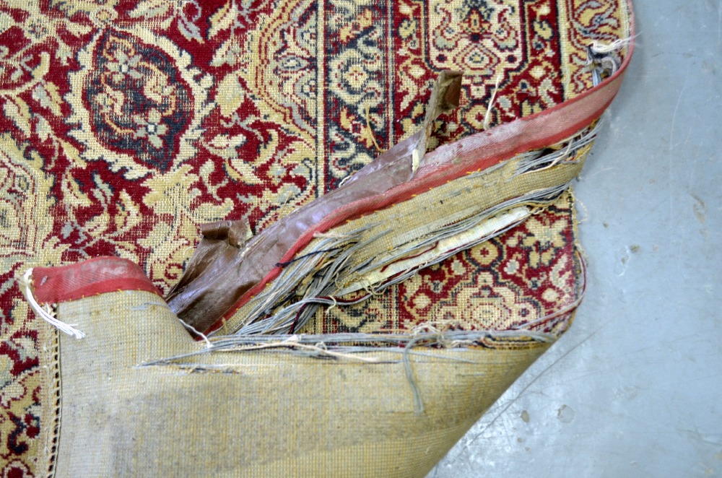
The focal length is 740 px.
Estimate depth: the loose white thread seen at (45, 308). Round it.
~68 centimeters
